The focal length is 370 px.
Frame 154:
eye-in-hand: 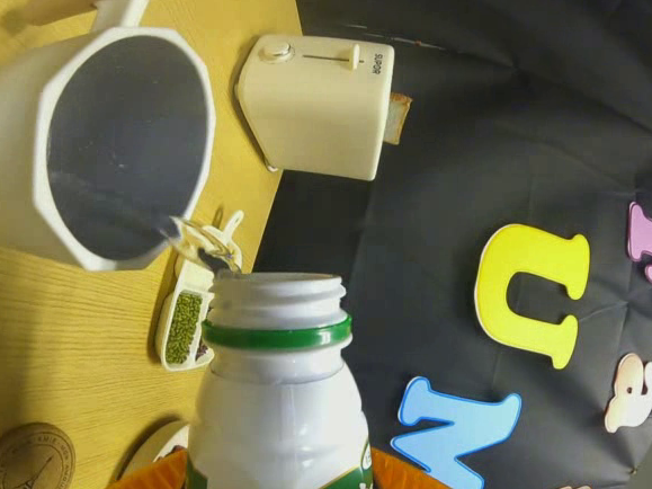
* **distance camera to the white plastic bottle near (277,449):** 7.6 centimetres
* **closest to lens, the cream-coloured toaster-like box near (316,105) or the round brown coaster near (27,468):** the round brown coaster
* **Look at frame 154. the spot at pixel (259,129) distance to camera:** 45.7 centimetres
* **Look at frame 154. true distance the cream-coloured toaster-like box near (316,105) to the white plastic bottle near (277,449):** 40.1 centimetres
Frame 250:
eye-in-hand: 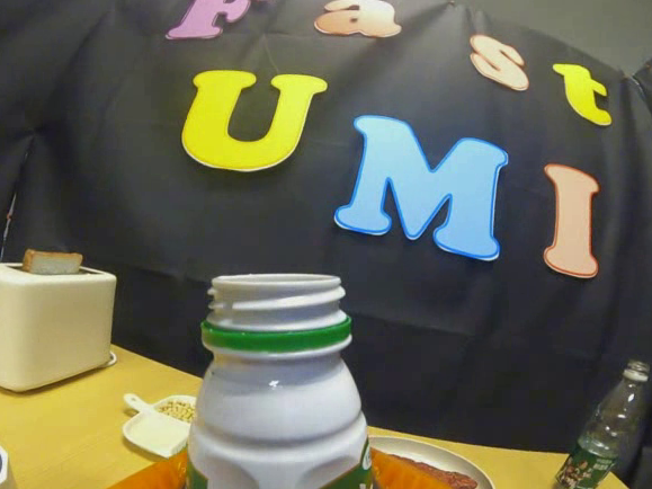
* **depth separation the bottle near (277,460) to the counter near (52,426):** 19.7 centimetres
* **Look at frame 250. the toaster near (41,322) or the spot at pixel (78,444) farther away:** the toaster near (41,322)
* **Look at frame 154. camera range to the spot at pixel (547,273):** 72.4 centimetres
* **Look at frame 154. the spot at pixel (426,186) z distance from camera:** 76.2 centimetres
